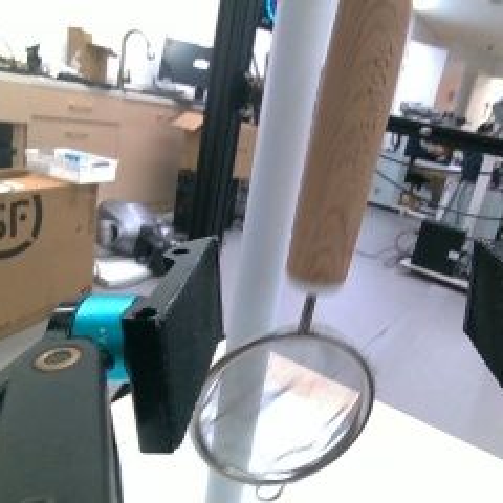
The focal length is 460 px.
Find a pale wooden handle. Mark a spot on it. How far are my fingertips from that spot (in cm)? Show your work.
Where the fingertips would meet: at (340, 281), depth ≈ 11.4 cm
Pale wooden handle: at (319, 252), depth ≈ 9.0 cm
Forward = object depth − fingertip depth = 9.0 − 11.4 = -2.4 cm
Right of the fingertips ≈ -0.6 cm
Down from the fingertips ≈ -0.7 cm
Straight-line distance = √(forward² + right² + down²) = √((-2.4)² + (-0.6)² + (-0.7)²) = 2.6 cm
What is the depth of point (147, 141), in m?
3.021
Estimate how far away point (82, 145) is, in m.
2.620
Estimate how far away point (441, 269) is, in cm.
317.4
